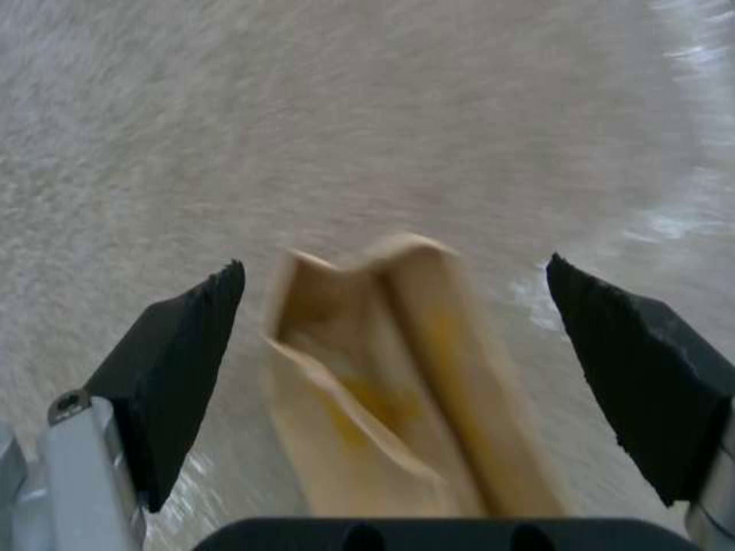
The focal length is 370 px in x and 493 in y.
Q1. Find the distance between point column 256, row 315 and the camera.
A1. Its depth is about 21.5 cm.

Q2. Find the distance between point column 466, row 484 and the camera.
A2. Its depth is about 21.7 cm.

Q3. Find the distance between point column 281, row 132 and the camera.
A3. Its depth is about 22.9 cm.

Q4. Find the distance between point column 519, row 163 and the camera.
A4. Its depth is about 25.3 cm.

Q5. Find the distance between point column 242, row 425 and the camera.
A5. Its depth is about 20.8 cm.

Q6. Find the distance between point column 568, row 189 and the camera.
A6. Its depth is about 25.7 cm.

